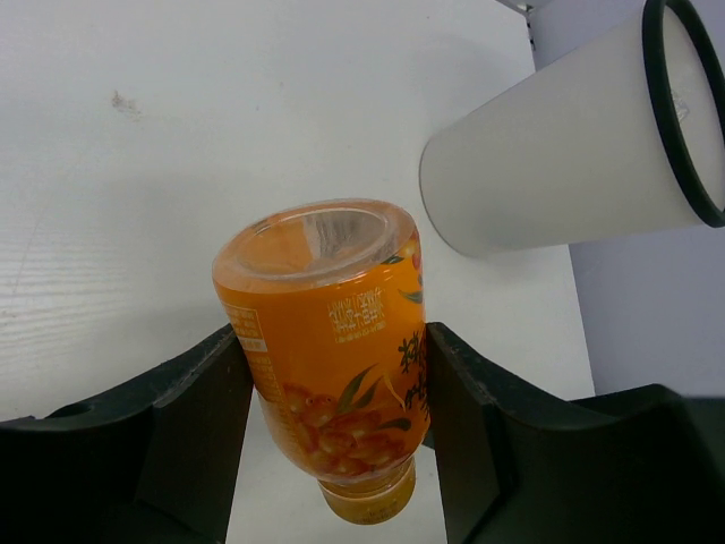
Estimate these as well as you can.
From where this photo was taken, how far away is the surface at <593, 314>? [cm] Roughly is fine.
72
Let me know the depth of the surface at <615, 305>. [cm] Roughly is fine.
69
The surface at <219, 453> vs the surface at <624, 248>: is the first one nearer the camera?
yes
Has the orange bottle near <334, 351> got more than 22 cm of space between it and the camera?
no
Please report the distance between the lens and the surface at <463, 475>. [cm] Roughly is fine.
9
